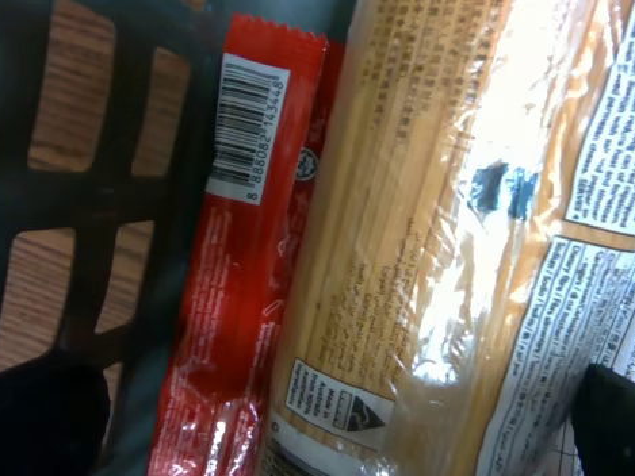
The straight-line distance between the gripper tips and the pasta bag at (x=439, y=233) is 4.3 centimeters.
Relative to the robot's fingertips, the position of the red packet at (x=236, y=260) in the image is higher.
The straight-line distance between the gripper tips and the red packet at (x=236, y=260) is 4.0 centimeters.
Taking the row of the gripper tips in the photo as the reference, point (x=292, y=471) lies below it.
